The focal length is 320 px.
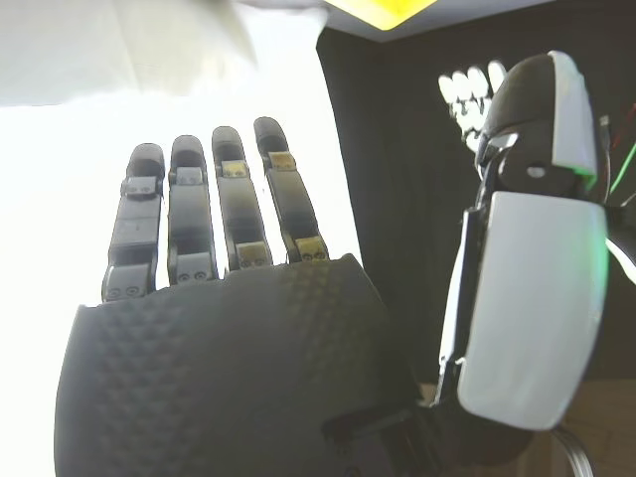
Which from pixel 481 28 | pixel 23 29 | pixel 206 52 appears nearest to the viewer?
pixel 23 29

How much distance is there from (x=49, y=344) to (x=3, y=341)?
4.1cm

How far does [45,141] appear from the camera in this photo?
321 mm

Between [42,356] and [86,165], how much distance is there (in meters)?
0.220

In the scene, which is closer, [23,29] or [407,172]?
[23,29]

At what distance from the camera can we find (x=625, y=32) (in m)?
0.559

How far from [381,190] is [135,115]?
0.561 metres

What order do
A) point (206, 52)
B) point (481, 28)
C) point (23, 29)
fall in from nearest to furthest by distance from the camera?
point (23, 29)
point (206, 52)
point (481, 28)

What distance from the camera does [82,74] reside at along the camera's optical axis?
332 millimetres

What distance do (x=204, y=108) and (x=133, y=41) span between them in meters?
0.110

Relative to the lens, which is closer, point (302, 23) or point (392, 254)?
point (302, 23)

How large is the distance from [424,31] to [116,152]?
66.5cm

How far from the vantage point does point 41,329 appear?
333 mm

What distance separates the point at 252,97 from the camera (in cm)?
49.2

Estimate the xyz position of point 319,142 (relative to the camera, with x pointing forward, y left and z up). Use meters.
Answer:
(0.586, 0.000, 0.210)

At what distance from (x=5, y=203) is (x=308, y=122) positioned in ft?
1.441

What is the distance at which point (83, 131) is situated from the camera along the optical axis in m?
0.343

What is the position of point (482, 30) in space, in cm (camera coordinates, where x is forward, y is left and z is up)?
(64.1, -34.5, 47.9)

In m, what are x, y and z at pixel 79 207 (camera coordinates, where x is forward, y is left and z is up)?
(0.351, 0.275, 0.056)

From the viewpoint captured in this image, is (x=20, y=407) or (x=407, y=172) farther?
(x=407, y=172)

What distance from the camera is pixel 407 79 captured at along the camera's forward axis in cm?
70.6

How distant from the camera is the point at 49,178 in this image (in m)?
0.328

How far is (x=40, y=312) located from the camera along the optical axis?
1.087 ft
